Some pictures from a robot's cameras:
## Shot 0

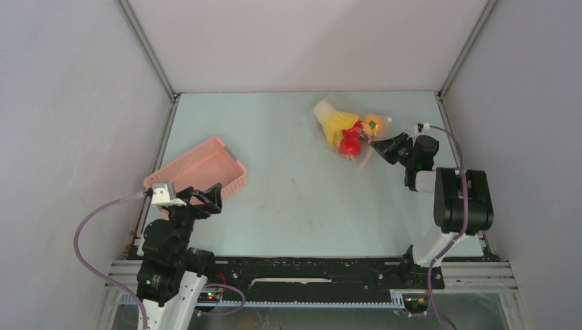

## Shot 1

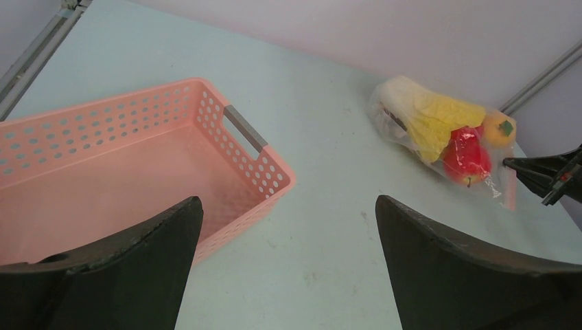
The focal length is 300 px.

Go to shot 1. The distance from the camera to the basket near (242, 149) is 39.8 centimeters.
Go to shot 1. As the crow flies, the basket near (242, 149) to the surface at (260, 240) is 12.2 centimeters.
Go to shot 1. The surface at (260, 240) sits 38.8 centimeters from the camera.
